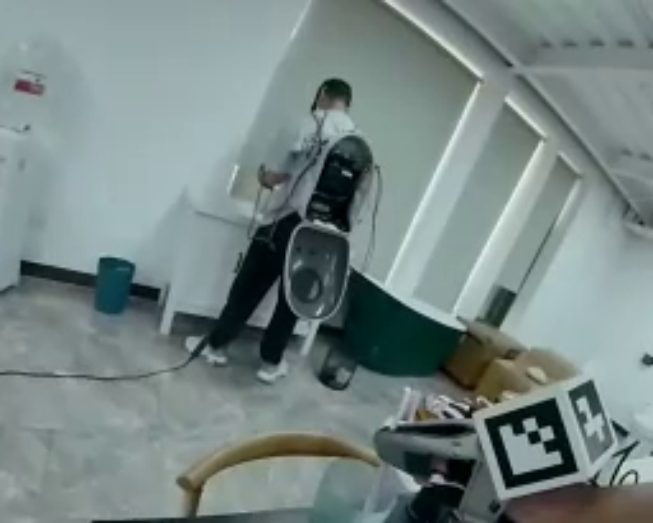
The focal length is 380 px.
Measured from the camera, is pixel column 437, row 442 farther than pixel column 200, row 169? Yes or no? -> no
Let me know the depth of pixel column 159, row 289. Give it in m. Round it. Number only. -> 2.6
Straight-line distance, pixel column 424, row 292 to pixel column 399, row 57 (m)? Round it. Number only. -> 2.0
What's the distance from my viewpoint to pixel column 399, row 57 (m)? Round it. Number only. -> 2.8
Pixel column 335, row 121: less than 1 m from camera? Yes or no? -> no
